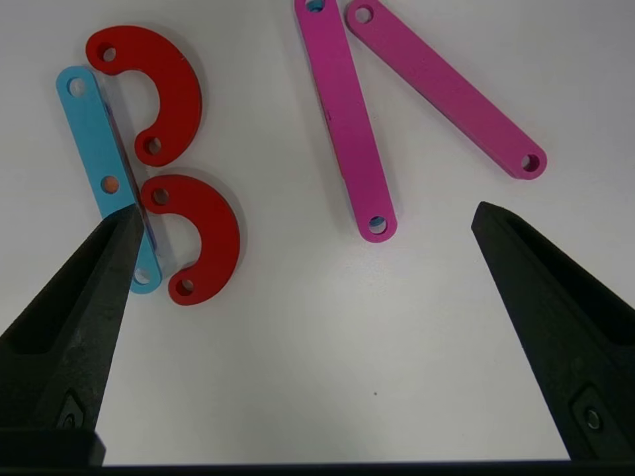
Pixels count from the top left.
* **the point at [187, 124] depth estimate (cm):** 21.1
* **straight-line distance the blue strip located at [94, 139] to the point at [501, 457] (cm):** 28.9
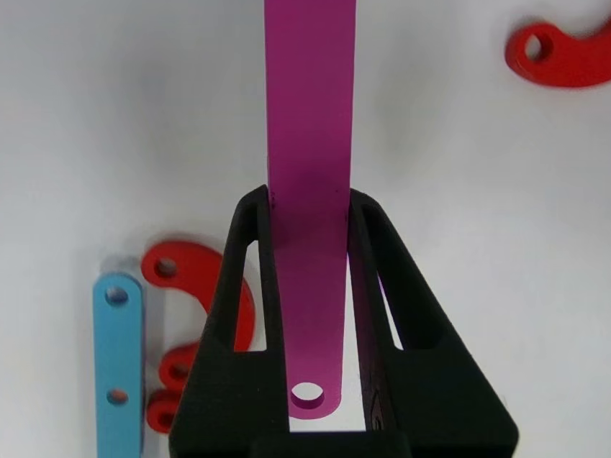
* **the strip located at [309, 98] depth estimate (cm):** 11.3
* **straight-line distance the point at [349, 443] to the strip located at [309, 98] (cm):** 7.9
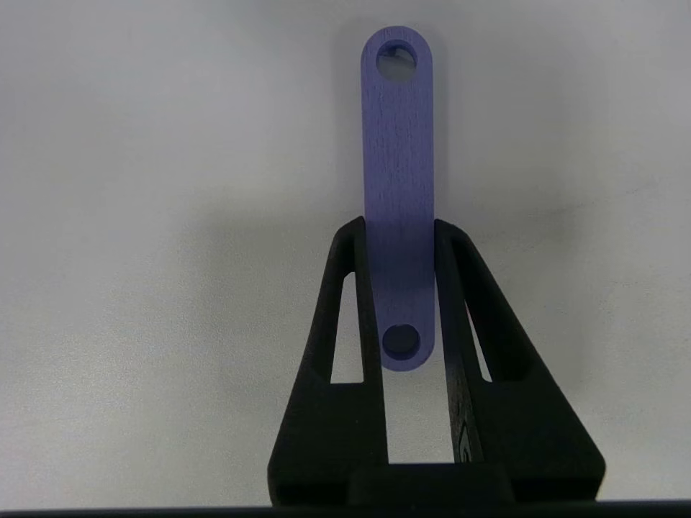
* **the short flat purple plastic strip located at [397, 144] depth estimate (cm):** 10.8
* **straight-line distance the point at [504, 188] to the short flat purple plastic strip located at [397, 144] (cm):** 3.4
